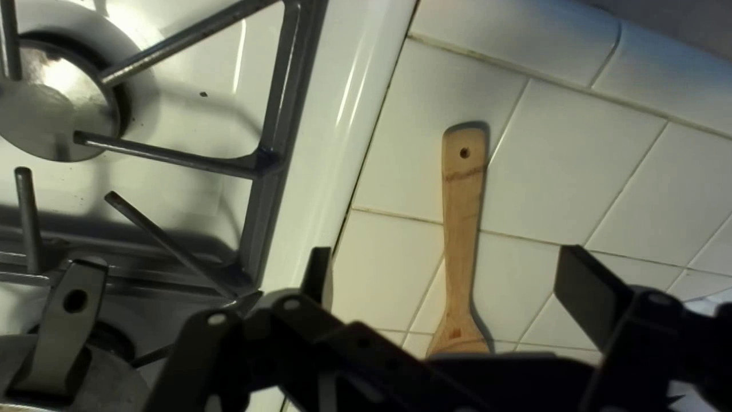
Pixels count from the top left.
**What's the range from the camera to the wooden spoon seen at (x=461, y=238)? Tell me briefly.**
It's 31.1 centimeters away.

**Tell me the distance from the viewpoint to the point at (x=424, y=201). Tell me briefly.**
That's 29.5 centimeters.

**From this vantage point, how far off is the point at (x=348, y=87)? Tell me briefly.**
Its depth is about 24.6 centimeters.

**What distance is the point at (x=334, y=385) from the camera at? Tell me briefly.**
The depth is 9.5 centimeters.

